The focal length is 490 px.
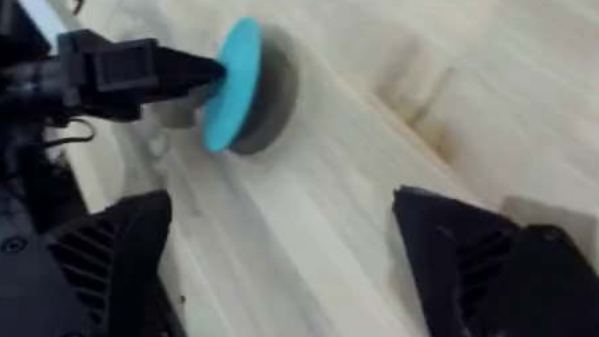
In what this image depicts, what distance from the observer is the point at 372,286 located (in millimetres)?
327

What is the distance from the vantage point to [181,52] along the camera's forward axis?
0.409 m

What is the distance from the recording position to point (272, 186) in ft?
1.302

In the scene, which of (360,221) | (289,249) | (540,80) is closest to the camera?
(540,80)

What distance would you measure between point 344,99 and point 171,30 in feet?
0.815

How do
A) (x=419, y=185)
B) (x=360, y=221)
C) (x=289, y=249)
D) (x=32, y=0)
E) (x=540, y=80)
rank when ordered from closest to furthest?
(x=540, y=80)
(x=419, y=185)
(x=360, y=221)
(x=289, y=249)
(x=32, y=0)

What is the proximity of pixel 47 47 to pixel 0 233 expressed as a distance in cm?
224.6

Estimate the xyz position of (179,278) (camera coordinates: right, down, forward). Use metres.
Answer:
(-0.115, 0.106, 0.467)

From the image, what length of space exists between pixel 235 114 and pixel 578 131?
0.236 meters

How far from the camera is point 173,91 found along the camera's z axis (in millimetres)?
445

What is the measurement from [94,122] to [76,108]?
0.226m

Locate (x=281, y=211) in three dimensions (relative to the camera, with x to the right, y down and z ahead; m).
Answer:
(-0.015, 0.034, 0.388)

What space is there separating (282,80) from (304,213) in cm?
11.0

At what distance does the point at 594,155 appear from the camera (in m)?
0.250

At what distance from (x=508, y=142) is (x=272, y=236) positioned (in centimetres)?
19.2

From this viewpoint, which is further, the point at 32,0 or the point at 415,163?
the point at 32,0

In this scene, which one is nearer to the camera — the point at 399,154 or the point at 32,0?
the point at 399,154

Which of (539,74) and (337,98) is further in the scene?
(337,98)

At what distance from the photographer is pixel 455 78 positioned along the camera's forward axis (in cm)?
30.2

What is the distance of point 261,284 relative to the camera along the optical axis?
395 millimetres

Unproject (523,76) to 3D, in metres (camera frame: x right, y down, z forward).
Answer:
(0.124, -0.051, 0.276)

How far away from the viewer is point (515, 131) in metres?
0.276

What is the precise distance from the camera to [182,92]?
46.3 cm
